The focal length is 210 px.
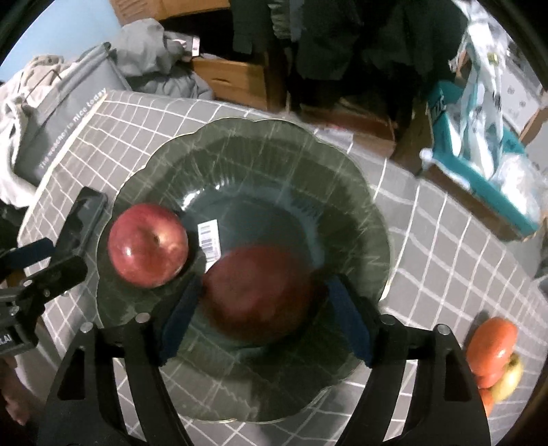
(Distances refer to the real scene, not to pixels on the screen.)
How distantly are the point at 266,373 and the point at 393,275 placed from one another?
0.129 meters

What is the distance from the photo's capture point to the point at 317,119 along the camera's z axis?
580 mm

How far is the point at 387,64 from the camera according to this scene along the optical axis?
29.1 cm

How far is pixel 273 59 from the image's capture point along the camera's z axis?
49.7 cm

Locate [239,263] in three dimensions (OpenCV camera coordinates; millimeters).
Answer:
(-16, 25, 125)

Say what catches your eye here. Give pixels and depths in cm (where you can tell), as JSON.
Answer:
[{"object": "darker red apple", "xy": [259, 293], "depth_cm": 11.4}, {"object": "dark green glass plate", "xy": [260, 151]}, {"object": "barcode sticker", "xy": [210, 237], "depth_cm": 19.4}]

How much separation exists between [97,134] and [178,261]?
32.6 cm

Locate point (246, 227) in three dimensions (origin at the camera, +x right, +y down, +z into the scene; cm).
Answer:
(-1.7, 0.5, 19.2)

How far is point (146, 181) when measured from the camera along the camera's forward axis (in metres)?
0.198

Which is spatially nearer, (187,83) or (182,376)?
(182,376)

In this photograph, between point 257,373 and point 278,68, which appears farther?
point 278,68

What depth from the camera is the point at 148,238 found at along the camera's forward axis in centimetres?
14.4

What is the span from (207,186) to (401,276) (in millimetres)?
200

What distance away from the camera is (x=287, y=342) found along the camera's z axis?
0.482 feet

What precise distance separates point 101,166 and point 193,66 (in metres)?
0.620

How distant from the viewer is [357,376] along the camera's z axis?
12.2cm

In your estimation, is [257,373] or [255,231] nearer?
[257,373]

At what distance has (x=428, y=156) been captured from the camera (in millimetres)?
263
